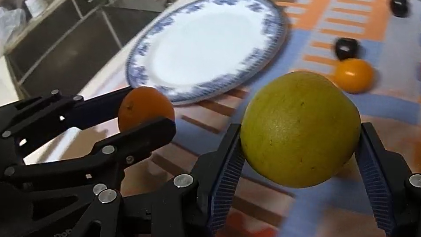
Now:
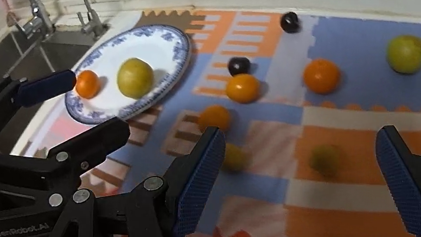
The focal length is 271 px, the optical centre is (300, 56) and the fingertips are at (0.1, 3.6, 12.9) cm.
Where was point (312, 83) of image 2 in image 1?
out of view
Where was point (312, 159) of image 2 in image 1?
out of view
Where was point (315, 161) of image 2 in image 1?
out of view
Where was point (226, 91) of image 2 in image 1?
[333, 76]
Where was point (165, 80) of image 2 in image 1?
[254, 57]
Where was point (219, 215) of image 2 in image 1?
[315, 231]
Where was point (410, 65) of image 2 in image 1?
out of view
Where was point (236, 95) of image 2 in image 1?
[346, 83]
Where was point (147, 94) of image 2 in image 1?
[230, 72]
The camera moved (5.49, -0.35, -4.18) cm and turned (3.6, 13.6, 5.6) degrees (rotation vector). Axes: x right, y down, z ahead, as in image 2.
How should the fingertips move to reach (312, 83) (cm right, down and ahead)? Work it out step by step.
Same point in image 1: out of view, so can't triangulate
Estimated depth ≈ 28.6 cm
Right of the camera = (x − centre x) × depth / focal length = (312 − 300) × 28.6 / 271 = 1.3 cm
Down from the camera = (y − centre y) × depth / focal length = (83 − 56) × 28.6 / 271 = 2.8 cm
Offset = (right, down, depth) − fingertips = (1.3, 2.8, 28.6) − (0.1, 3.6, 12.9) = (1.2, -0.8, 15.7) cm
Would closing now pinch that exact spot? no
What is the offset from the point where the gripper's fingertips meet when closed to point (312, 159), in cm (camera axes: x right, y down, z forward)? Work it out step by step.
Same point in image 1: out of view, so can't triangulate
Estimated depth ≈ 22.7 cm
Right of the camera ≈ 1.1 cm
Down from the camera ≈ 9.1 cm
Offset = (right, down, depth) − fingertips = (1.1, 9.1, 22.7) − (0.1, 3.6, 12.9) = (1.0, 5.5, 9.8) cm
Would closing now pinch that exact spot? no
